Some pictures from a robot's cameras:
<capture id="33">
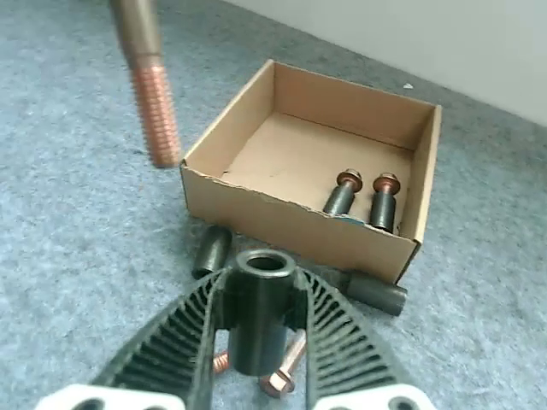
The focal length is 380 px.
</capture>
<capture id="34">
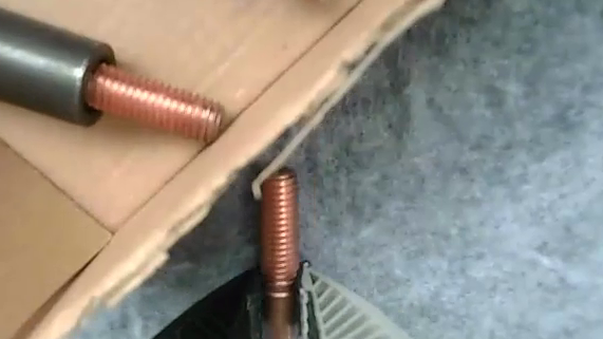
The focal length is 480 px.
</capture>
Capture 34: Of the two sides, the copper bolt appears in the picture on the left.
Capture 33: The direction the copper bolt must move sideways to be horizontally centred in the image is right.
